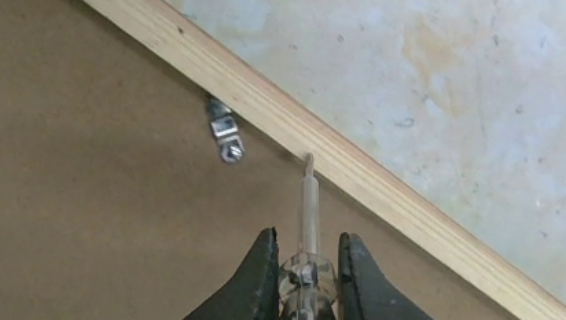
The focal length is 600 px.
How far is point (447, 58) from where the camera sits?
22.3 cm

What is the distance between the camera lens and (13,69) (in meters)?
0.20

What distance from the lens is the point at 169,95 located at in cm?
20.4

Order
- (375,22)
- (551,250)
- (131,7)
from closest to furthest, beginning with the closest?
(131,7), (375,22), (551,250)

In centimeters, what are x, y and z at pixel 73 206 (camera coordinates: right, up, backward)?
(-7.0, -1.6, -20.2)

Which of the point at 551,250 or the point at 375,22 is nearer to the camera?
the point at 375,22

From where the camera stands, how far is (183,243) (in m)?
0.21

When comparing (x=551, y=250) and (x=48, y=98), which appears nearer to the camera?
(x=48, y=98)

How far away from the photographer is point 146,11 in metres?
0.19

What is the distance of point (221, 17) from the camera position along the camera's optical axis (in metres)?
0.21

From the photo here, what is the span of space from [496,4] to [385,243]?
0.329 feet

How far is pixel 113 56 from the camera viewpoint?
0.20m

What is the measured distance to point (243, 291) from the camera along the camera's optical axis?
0.10m

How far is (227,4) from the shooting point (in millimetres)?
210

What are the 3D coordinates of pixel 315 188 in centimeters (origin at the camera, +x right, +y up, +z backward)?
(1.2, -1.0, -21.0)

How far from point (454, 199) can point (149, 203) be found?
115 mm

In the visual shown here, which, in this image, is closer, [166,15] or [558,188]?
[166,15]

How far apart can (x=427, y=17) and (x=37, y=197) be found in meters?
0.15

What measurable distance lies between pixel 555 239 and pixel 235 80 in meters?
0.15

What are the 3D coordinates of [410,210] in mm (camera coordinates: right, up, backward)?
(46, -18, -213)

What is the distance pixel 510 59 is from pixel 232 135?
4.37 inches

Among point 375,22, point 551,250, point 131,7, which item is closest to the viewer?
point 131,7

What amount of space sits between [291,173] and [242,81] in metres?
0.04
